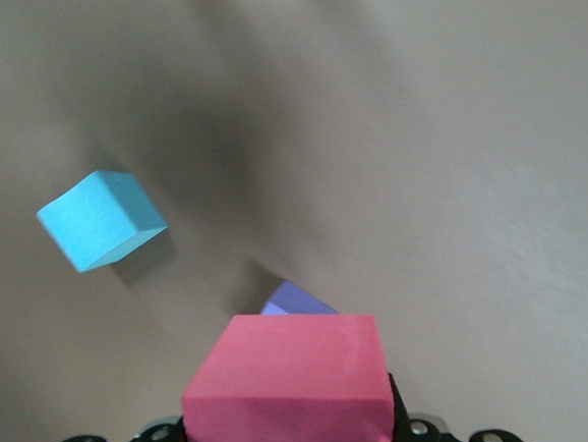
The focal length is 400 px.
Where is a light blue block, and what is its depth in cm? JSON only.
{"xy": [105, 218], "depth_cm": 30.7}
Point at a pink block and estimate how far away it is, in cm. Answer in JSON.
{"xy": [288, 404], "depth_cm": 10.7}
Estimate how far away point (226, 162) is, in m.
0.35
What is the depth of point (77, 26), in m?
0.34
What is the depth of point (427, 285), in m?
0.35
